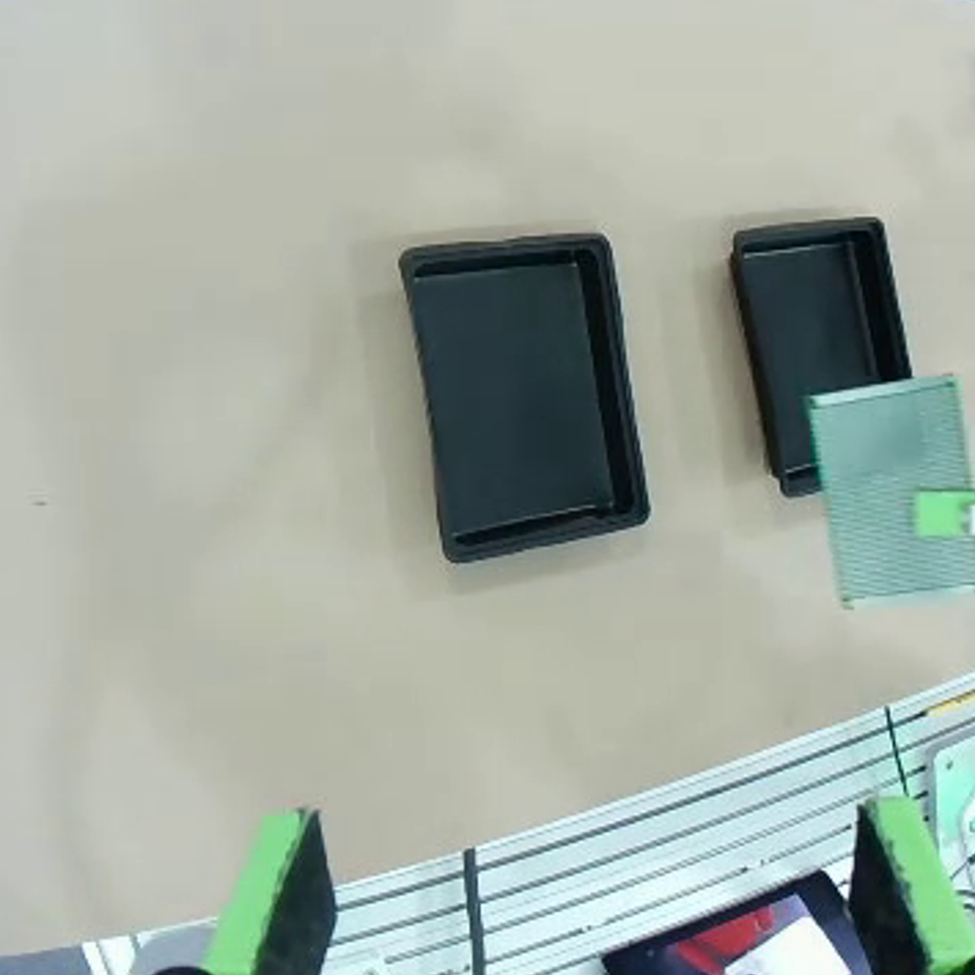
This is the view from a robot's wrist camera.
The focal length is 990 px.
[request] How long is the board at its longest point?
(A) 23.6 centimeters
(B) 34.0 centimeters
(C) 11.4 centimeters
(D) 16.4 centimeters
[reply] (C) 11.4 centimeters
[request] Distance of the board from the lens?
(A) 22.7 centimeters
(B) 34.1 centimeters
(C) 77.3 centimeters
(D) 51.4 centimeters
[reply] (D) 51.4 centimeters
